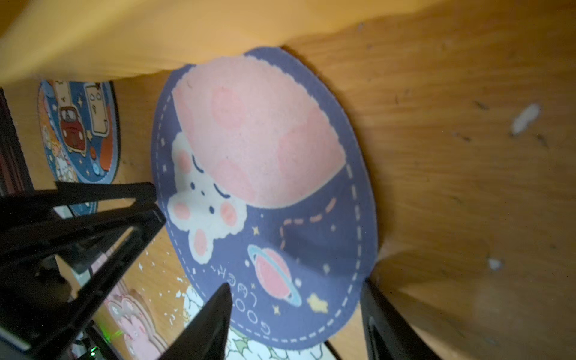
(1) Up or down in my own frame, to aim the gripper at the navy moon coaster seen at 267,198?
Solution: up
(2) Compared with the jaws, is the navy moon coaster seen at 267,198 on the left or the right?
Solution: left
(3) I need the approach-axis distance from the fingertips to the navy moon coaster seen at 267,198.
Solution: approx. 0.033 m
